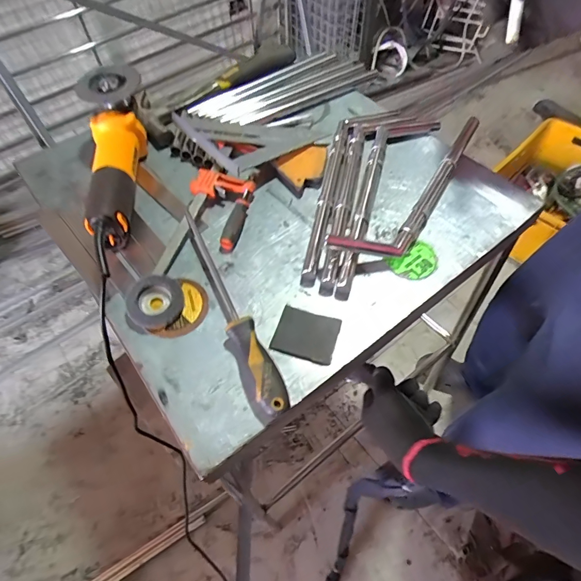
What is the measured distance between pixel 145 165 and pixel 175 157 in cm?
5.1

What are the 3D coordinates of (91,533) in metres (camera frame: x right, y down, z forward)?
(-0.570, 0.696, 1.121)

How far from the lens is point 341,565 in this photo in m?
1.020

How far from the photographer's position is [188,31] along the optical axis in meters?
2.110

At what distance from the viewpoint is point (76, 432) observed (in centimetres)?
127.6

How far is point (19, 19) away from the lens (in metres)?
1.569

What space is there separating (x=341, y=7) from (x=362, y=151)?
1872 mm

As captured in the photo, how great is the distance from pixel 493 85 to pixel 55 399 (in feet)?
8.991

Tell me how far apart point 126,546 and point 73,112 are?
2021 millimetres

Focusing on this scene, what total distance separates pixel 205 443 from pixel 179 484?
3.002 ft

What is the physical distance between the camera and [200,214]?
1.819 ft

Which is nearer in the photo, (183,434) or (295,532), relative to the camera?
(183,434)

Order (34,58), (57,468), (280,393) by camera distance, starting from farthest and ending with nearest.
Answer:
(34,58) > (57,468) > (280,393)

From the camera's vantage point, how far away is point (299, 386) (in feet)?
1.377

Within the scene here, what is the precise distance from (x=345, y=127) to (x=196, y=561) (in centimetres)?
112.9

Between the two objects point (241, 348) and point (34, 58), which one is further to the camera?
point (34, 58)

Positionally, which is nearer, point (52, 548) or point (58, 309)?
point (52, 548)

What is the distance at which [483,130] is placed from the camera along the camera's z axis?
2.076 meters

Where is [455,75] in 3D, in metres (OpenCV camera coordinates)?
(1.007, -1.309, 2.388)

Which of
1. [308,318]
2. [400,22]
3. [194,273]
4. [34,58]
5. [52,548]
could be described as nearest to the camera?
[308,318]

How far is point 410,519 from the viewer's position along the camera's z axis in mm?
1114

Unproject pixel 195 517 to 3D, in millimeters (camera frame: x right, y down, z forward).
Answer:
(-270, 645, 1116)

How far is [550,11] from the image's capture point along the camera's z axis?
45.9 centimetres
